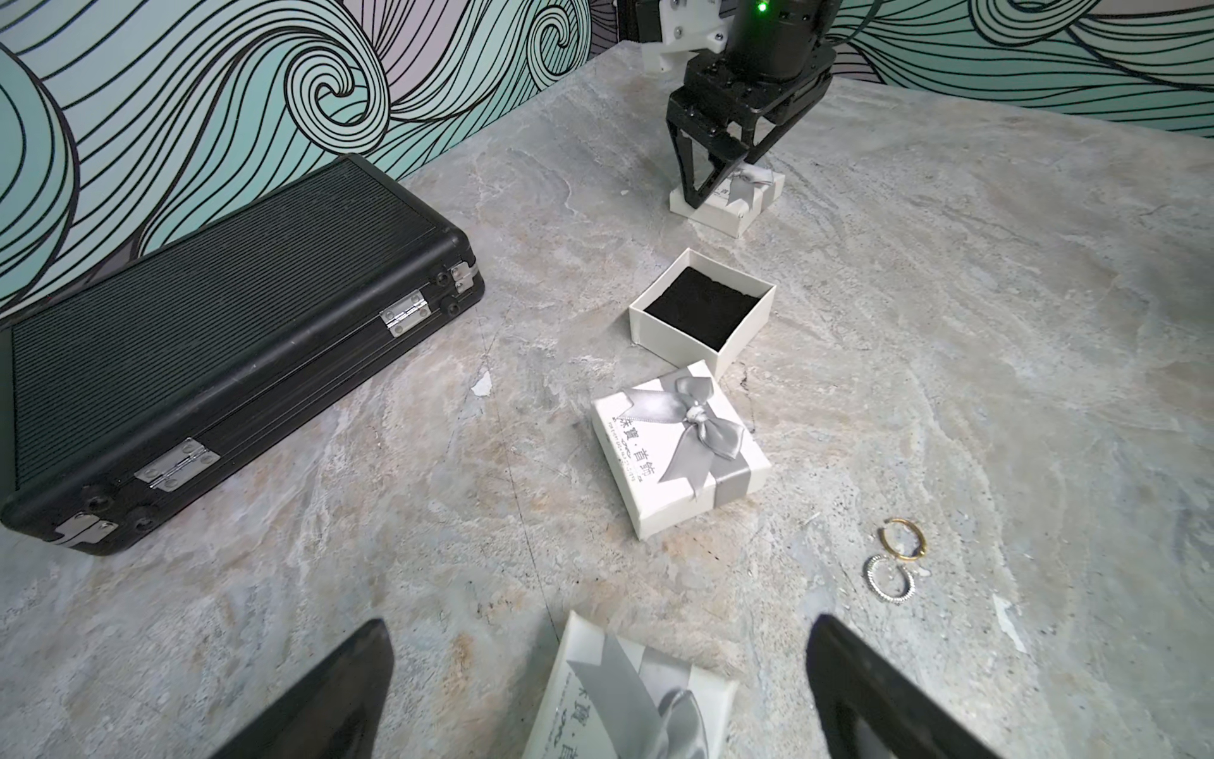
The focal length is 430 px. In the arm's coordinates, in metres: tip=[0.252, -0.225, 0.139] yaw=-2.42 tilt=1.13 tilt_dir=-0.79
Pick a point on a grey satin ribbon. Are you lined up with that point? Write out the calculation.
Grey satin ribbon: at (647, 707)
Where the gripper would land, going straight down: (632, 675)
Gap right in the picture ≈ 0.006 m
Gap up in the picture ≈ -0.010 m
Picture right, in the arm's axes = (cos(yaw), sin(yaw)) = (cos(-2.42), sin(-2.42)) = (-0.751, -0.661)
Picture up, in the arm's axes = (-sin(yaw), cos(yaw)) = (0.661, -0.751)
Move = gap right · picture right + gap up · picture up = 0.006 · (-0.751, -0.661) + (-0.010) · (0.661, -0.751) = (-0.011, 0.004) m
New position = tip + move = (0.252, -0.225) + (-0.011, 0.004) = (0.241, -0.221) m
Length of the move = √((-0.011)² + 0.004²) = 0.012 m
Lined up (within 0.02 m)? 0.012 < 0.02, so yes
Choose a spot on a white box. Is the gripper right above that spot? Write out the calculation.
White box: at (655, 336)
Where the gripper would land, going straight down: (632, 675)
Gap right in the picture ≈ 0.025 m
Gap up in the picture ≈ 0.191 m
Picture right, in the arm's axes = (cos(yaw), sin(yaw)) = (cos(-2.42), sin(-2.42)) = (-0.751, -0.661)
Picture up, in the arm's axes = (-sin(yaw), cos(yaw)) = (0.661, -0.751)
Move = gap right · picture right + gap up · picture up = 0.025 · (-0.751, -0.661) + 0.191 · (0.661, -0.751) = (0.107, -0.160) m
New position = tip + move = (0.252, -0.225) + (0.107, -0.160) = (0.359, -0.385) m
Length of the move = √(0.107² + (-0.160)²) = 0.192 m
Lined up (within 0.02 m)? 0.192 ≥ 0.02, so no
